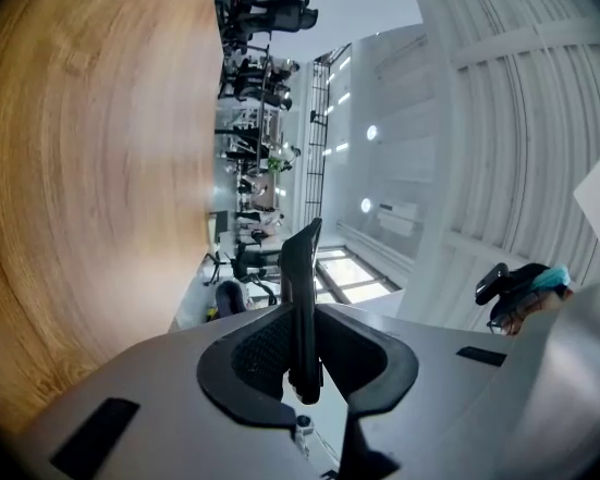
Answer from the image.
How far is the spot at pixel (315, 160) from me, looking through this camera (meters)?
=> About 5.51 m
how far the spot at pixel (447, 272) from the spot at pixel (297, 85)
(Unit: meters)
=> About 6.45 m
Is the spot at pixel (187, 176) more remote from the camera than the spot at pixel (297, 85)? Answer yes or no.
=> No
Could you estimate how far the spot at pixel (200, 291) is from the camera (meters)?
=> About 1.94 m
